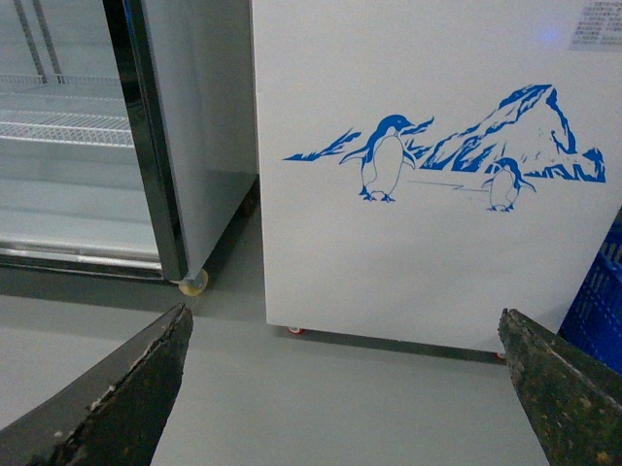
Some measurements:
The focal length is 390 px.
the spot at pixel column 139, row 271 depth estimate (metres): 0.76
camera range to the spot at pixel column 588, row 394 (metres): 0.07
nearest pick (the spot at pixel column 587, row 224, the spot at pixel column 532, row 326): spot at pixel column 532, row 326
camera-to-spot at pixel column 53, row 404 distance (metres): 0.06
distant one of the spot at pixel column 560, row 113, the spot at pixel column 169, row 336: spot at pixel column 560, row 113
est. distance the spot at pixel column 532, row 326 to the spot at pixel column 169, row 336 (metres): 0.08
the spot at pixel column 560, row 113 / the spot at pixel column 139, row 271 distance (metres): 0.74
